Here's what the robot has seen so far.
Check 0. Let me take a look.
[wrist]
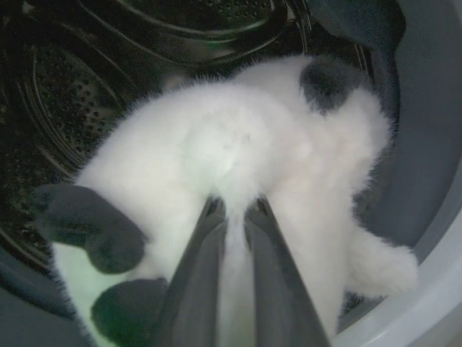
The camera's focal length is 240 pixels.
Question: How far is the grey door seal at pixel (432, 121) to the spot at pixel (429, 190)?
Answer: approx. 2.0 inches

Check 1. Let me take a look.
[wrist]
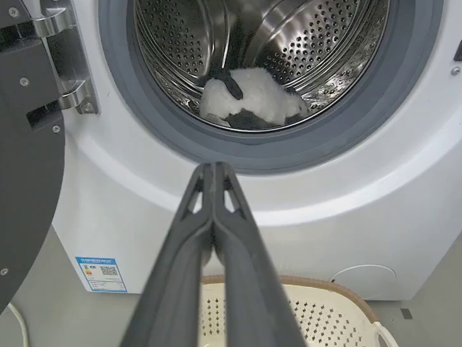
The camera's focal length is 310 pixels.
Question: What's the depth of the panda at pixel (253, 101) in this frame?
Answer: approx. 20.0 inches

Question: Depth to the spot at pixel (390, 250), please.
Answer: approx. 19.5 inches

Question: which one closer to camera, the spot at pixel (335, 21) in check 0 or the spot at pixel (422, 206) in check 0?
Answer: the spot at pixel (335, 21) in check 0

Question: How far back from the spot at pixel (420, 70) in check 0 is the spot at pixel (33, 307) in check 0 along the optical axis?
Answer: approx. 2.4 inches

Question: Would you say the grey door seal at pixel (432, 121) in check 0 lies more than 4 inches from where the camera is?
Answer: yes

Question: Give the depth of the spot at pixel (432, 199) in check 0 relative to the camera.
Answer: approx. 6.2 inches

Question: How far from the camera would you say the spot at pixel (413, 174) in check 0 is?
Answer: approx. 6.1 inches

